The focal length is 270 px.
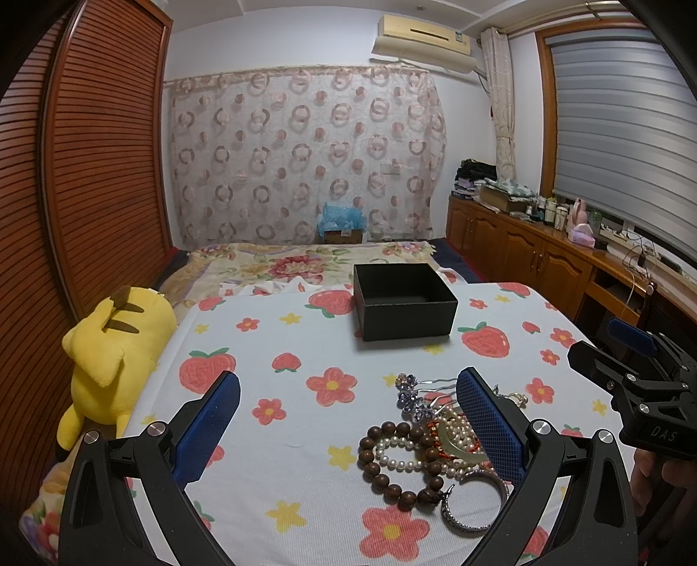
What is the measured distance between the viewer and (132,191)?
75.7cm

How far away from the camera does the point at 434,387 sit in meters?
0.283

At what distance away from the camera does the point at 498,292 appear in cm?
47.7

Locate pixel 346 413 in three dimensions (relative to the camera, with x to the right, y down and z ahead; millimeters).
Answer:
(-2, 118, 254)

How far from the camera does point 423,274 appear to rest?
443 millimetres

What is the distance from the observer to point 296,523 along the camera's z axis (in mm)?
151

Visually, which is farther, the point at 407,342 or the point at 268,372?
the point at 407,342

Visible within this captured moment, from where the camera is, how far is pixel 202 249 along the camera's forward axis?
4.351ft

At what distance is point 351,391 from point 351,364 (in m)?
0.043

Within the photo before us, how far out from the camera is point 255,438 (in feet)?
0.727

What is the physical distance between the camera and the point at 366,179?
6.751ft

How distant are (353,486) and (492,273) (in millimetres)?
1903

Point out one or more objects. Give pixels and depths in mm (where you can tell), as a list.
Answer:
- yellow plush toy (112, 348)
- louvred wooden wardrobe (88, 174)
- strawberry-print cloth (305, 417): 249 mm
- brown bead bracelet (394, 466)
- floral blanket (305, 261): 1332 mm

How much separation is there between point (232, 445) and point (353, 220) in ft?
6.696

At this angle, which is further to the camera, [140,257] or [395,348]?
[140,257]

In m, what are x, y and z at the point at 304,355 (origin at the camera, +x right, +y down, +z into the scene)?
(-0.055, 0.074, 0.329)

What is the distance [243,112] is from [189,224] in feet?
3.420

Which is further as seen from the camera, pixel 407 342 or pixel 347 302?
pixel 347 302
